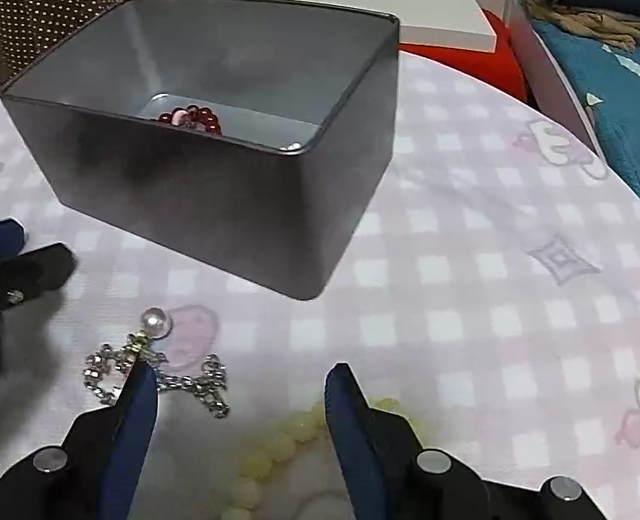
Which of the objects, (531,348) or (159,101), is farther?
(159,101)

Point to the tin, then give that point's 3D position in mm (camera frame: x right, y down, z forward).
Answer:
(240, 192), at (-23, -20, 132)

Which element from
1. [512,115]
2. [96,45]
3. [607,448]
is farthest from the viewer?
[512,115]

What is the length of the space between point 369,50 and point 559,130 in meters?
0.124

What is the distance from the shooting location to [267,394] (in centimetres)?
14.6

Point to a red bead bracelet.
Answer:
(188, 118)

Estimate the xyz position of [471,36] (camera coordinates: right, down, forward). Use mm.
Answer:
(364, -500, 929)

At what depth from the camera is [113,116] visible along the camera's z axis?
128 mm

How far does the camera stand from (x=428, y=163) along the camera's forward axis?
20.9 centimetres

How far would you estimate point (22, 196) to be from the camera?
0.207 metres

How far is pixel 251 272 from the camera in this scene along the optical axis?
16.7cm

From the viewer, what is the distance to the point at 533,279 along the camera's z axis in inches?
6.67

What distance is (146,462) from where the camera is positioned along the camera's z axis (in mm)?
131

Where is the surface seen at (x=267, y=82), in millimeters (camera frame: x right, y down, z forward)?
(-24, -86, 212)

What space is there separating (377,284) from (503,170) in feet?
0.299

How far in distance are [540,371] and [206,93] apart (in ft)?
0.684

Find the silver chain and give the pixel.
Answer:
(212, 381)

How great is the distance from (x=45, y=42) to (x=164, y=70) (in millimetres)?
441

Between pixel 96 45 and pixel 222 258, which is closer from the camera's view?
pixel 222 258

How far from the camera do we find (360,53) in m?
0.178
